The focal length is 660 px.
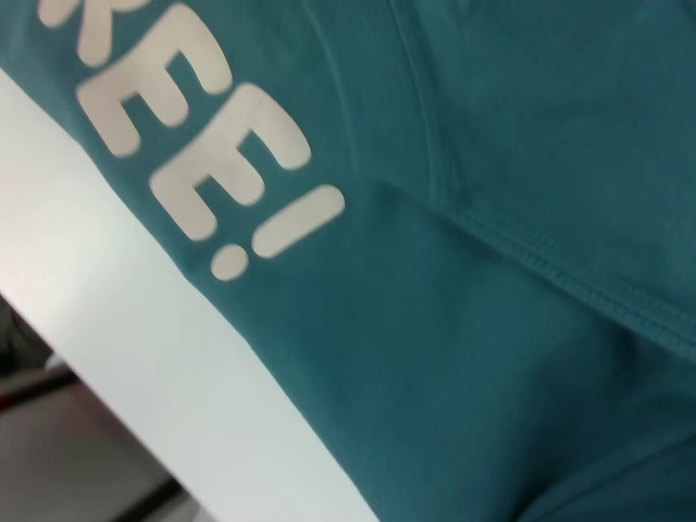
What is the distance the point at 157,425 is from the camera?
26.2 cm

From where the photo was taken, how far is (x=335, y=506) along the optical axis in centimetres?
24.3

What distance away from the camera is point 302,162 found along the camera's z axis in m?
0.225

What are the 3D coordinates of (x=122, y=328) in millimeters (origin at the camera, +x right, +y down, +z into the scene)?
(-92, 26, 262)

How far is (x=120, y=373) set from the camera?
10.41 inches

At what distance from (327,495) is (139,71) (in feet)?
0.558

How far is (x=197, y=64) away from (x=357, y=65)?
0.061 m

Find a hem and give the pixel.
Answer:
[566, 273]

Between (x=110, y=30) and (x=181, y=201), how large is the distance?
0.222ft

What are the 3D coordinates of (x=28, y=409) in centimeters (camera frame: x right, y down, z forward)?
(-43.6, 19.7, 89.2)

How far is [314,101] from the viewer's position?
22.0cm

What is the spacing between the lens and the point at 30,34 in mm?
253

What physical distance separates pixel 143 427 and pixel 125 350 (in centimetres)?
3.2

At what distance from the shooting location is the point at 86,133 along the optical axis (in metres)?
0.251

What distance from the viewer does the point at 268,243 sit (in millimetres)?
233
